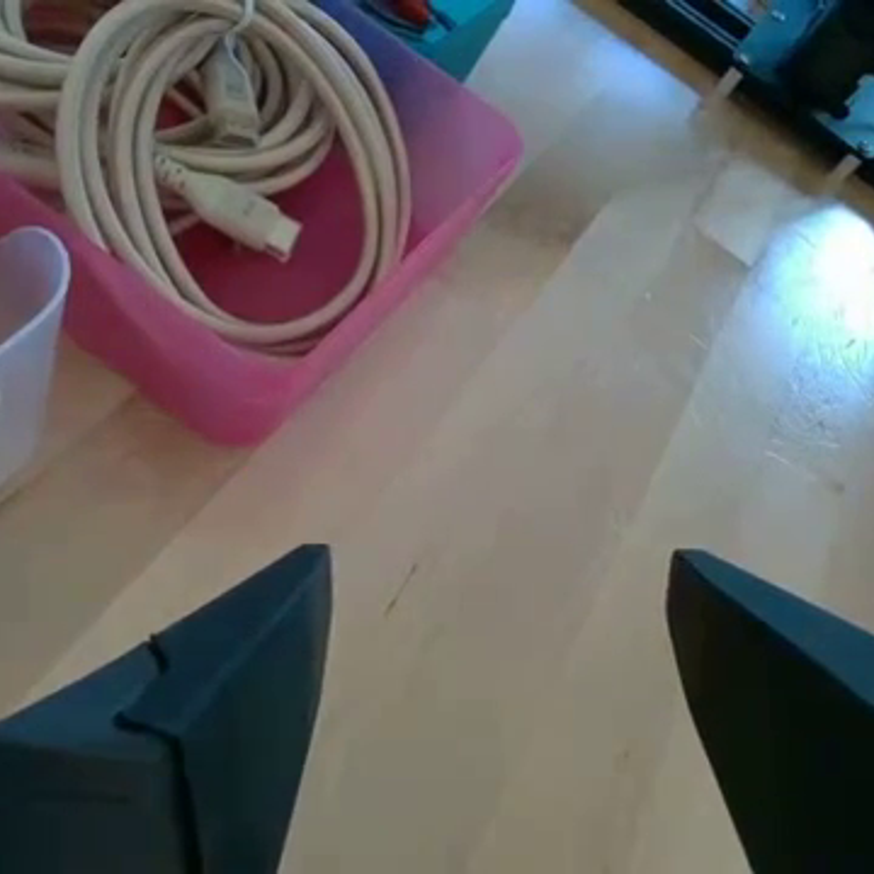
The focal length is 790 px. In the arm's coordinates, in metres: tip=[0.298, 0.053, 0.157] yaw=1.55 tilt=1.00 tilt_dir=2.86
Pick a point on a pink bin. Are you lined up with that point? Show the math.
Pink bin: at (231, 389)
Spot straight below the gripper: (259, 795)
Gap right in the image ≈ -0.031 m
Gap up in the image ≈ 0.112 m
Image right, in the arm's axes = (cos(yaw), sin(yaw)) = (cos(1.55), sin(1.55)) = (0.021, 1.000)
Image up, in the arm's axes = (-sin(yaw), cos(yaw)) = (-1.000, 0.021)
Move = gap right × image right + gap up × image up = -0.031 × (0.021, 1.000) + 0.112 × (-1.000, 0.021) = (-0.113, -0.029) m
Goal = tip + move = (0.298, 0.053) + (-0.113, -0.029) = (0.185, 0.024) m
Distance to move = √((-0.113)² + (-0.029)²) = 0.117 m
Lined up (within 0.02 m)? 0.117 ≥ 0.02, so no
